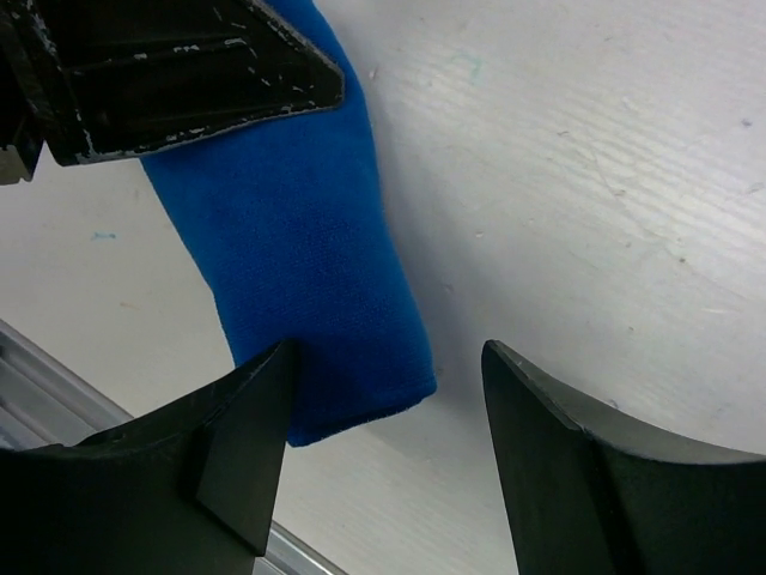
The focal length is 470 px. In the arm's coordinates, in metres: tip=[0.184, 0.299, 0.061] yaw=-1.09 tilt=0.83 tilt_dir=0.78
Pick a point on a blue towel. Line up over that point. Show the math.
Blue towel: pixel (272, 204)
Going straight down, the gripper lands at: (391, 349)
Error right in the image ≈ -0.038 m
Error up in the image ≈ 0.047 m
Image right, in the arm's axes = (cos(yaw), sin(yaw)) = (cos(-1.09), sin(-1.09)) = (0.462, -0.887)
Image up, in the arm's axes = (-sin(yaw), cos(yaw)) = (0.887, 0.462)
Move = error right × image right + error up × image up = -0.038 × (0.462, -0.887) + 0.047 × (0.887, 0.462) = (0.024, 0.055) m
Target = tip + move = (0.184, 0.299) + (0.024, 0.055) = (0.208, 0.354) m
Distance to move = √(0.024² + 0.055²) = 0.060 m
Lined up to begin with (within 0.02 m)? 0.060 ≥ 0.02, so no
